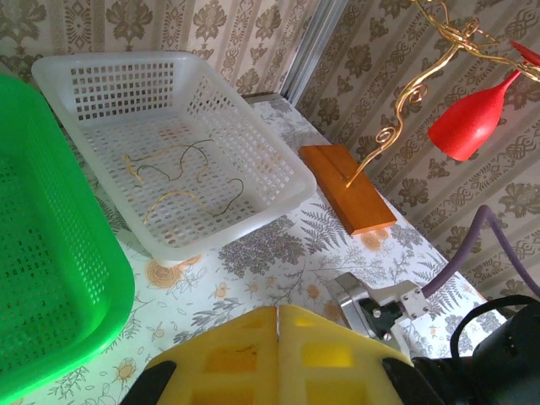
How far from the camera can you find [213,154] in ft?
1.886

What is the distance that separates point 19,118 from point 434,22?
0.561 m

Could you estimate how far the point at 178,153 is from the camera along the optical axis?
1.792 ft

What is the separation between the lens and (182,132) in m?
0.586

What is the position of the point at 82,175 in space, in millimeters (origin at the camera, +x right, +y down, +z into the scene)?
(-202, -30, 346)

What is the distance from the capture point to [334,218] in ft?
1.976

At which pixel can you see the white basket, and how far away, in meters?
[278, 181], 0.517 meters

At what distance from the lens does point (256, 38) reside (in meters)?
0.660

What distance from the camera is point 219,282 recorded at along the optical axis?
1.441ft

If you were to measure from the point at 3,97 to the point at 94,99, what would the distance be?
120 mm

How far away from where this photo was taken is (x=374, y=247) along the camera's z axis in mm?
593

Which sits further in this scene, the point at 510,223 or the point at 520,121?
the point at 510,223

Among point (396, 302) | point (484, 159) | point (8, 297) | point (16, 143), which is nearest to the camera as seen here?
point (396, 302)

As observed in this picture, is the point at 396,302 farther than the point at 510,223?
No

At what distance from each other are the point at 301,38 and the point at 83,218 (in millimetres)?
630

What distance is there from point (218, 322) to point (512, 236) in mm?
561

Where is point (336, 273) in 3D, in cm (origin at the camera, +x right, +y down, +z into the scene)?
(10.1, 11.3, 52.3)

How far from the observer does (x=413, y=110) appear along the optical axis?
0.667 meters
